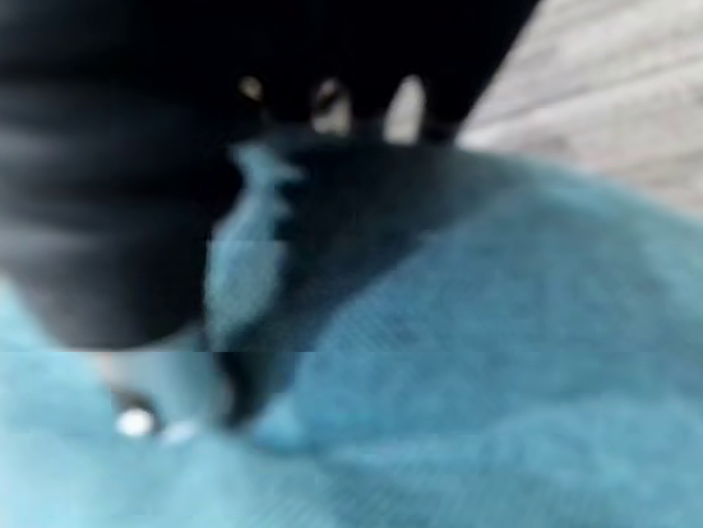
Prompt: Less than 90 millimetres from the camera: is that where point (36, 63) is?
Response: yes

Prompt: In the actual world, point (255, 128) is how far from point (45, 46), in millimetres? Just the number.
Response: 50

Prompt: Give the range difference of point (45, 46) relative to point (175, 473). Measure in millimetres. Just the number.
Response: -42

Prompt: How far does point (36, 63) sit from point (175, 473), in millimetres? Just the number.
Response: 96

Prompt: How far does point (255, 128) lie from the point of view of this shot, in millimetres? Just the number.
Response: 106

